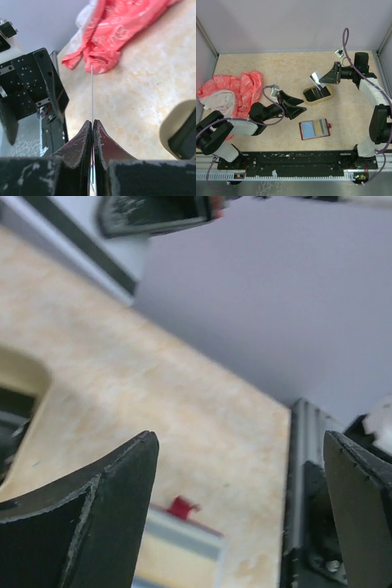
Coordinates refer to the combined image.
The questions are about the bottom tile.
Laterally, the oval tan tray located at (10, 359) lies away from the gripper tips by 9.3 inches left.
Measured along the approach axis, the fingertips are short of the oval tan tray located at (10, 359) by 7.0 inches.
